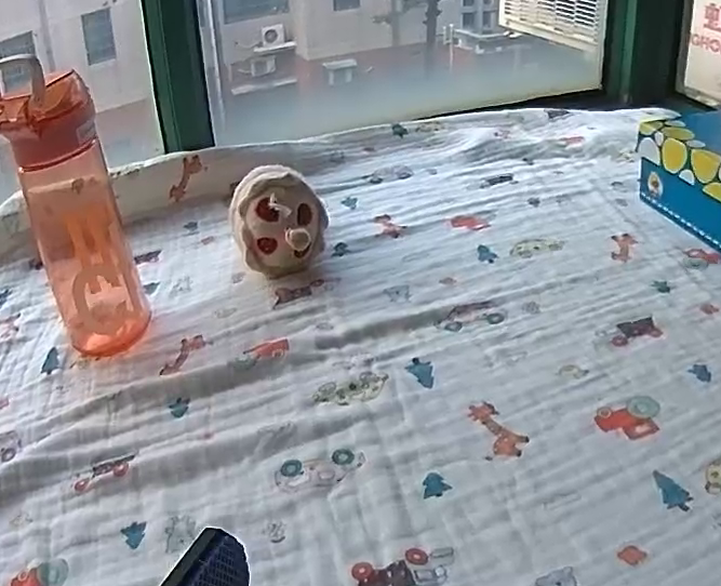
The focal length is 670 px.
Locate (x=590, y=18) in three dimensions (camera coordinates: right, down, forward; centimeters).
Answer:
(30.4, -39.3, 84.3)

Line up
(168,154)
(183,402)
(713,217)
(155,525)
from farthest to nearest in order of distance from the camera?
1. (168,154)
2. (713,217)
3. (183,402)
4. (155,525)

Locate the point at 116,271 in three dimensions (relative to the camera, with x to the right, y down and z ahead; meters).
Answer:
(-0.187, -0.018, 0.483)

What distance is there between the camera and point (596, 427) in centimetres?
37.5

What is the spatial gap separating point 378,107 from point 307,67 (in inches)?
4.31

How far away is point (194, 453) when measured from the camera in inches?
15.68

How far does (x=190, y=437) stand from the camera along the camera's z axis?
0.415 meters

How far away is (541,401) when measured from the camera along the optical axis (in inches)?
15.86

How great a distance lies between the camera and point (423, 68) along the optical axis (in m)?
0.800

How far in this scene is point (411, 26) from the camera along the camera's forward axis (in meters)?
0.766

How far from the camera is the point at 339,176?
0.734 meters

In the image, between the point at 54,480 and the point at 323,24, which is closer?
the point at 54,480

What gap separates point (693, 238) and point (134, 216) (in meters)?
0.559

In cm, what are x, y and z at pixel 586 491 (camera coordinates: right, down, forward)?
(12.1, 10.8, 33.6)

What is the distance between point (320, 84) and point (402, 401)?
46.9 cm

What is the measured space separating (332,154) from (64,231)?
0.368m

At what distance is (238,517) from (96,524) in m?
0.092

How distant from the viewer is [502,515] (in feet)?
1.089

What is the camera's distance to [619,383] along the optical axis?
405 mm

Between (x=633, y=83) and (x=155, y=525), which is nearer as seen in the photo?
(x=155, y=525)

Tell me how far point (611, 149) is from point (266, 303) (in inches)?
17.65

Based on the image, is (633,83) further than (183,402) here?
Yes

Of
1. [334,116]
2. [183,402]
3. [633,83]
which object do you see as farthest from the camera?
[633,83]
